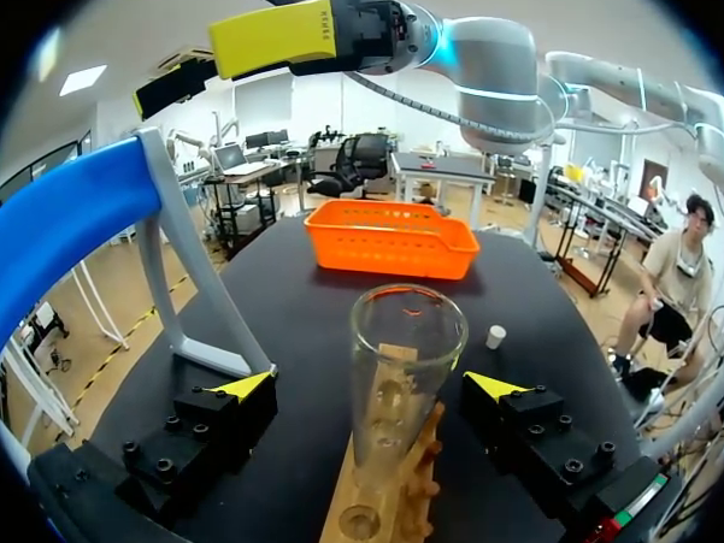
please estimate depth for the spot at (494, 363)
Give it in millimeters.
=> 271 millimeters
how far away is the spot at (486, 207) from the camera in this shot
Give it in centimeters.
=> 348.8 centimeters
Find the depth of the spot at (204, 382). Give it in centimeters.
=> 24.0 centimeters
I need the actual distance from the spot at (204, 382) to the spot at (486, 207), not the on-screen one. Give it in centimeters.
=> 400.9 centimeters
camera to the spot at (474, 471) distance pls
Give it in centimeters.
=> 16.1 centimeters
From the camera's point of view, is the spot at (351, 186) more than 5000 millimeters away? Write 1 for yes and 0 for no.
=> 0
